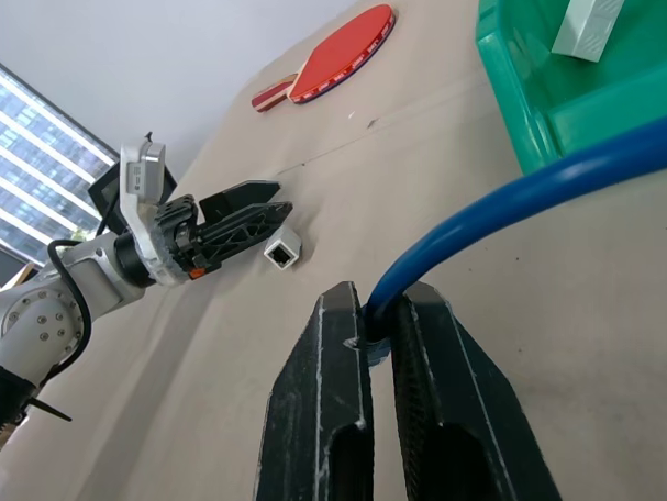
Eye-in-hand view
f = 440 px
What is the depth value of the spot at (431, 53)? 36.9cm
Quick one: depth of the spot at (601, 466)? 12.7cm
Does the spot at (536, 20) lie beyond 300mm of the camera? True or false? false
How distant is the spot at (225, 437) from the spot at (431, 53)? 33.7cm
